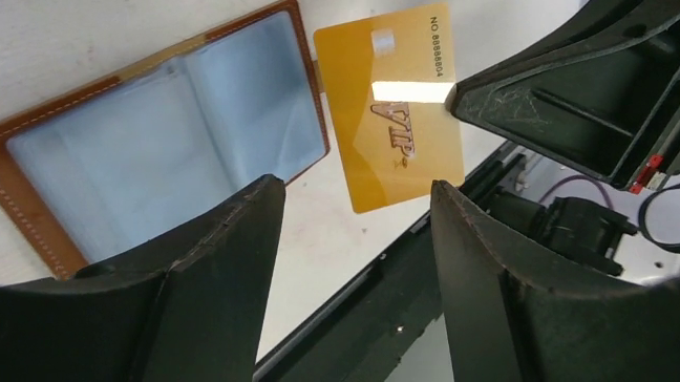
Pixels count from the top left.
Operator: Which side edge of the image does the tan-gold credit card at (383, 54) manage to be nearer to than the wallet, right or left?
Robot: right
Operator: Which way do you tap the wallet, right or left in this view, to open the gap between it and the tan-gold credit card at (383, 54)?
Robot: left
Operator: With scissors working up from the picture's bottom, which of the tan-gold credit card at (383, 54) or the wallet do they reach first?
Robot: the wallet
